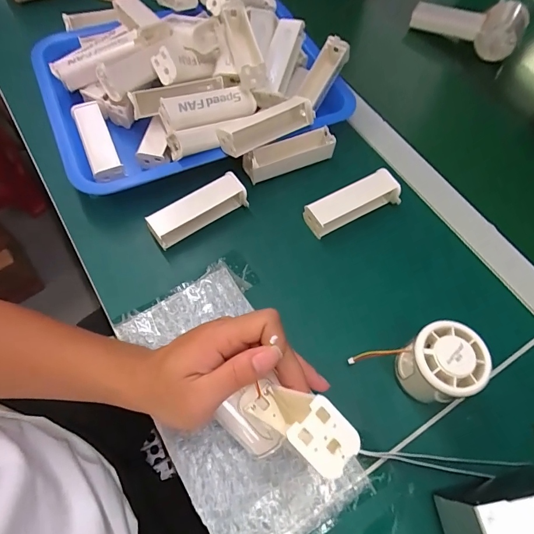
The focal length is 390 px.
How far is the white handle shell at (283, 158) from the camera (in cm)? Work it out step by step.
Opposite edges: (244, 170), (335, 138)
Actual size: about 10.9 cm
Size in the image = sqrt((335 - 244)^2 + (170 - 138)^2) = 96 px
Depth = focal length * actual size / size in the image = 390 * 10.9 / 96 = 44.3 cm
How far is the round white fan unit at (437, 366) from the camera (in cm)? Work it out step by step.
Opposite edges: (394, 361), (492, 361)
Actual size: about 8.1 cm
Size in the image = 492 - 394 = 98 px
Depth = focal length * actual size / size in the image = 390 * 8.1 / 98 = 32.2 cm
